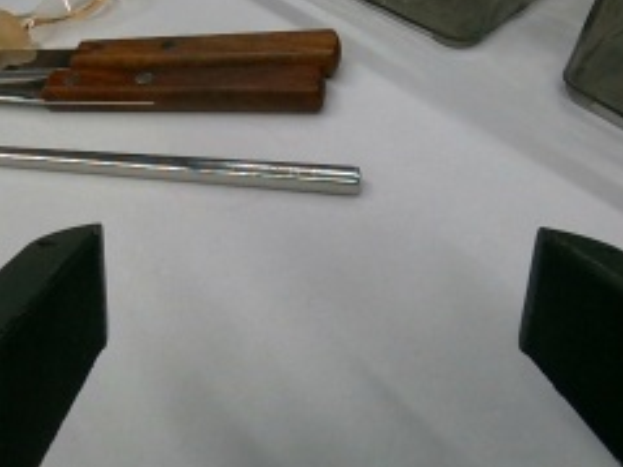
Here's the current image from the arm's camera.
The spot at pixel (428,350) sits 13.9 cm from the camera.
Of the two, the spot at pixel (415,405) and the spot at pixel (444,277), the farther is the spot at pixel (444,277).
Relative to the camera, the spot at pixel (267,58) sits at a depth of 19.1 cm.
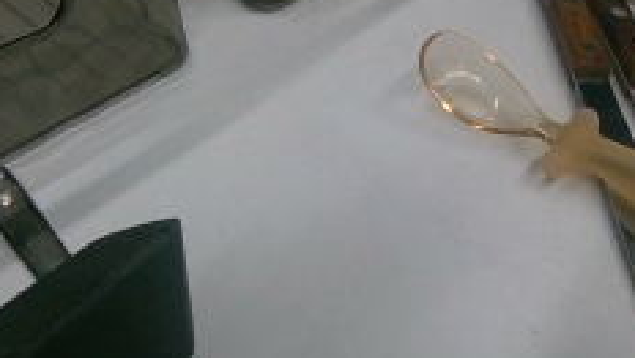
The spot at pixel (529,121) sits 18.7 cm from the camera.
Of the two, the spot at pixel (483,329) and the spot at pixel (277,127), the farther is the spot at pixel (277,127).
Relative to the camera, the spot at pixel (138,187) sits at a depth of 17.6 cm.
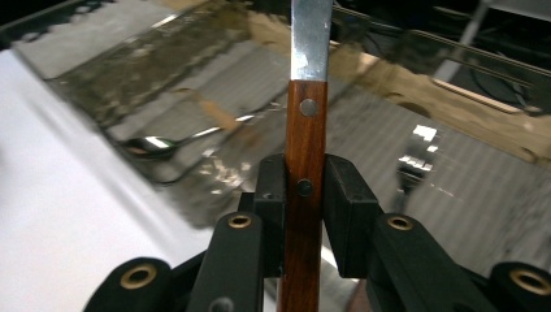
The spot at pixel (358,298) sits 18.8 cm from the camera.
Of the two, the spot at pixel (272,20) and the spot at pixel (356,138), the farther is the spot at pixel (272,20).
Relative to the camera, the spot at pixel (142,178) sits at a depth of 27.5 cm.
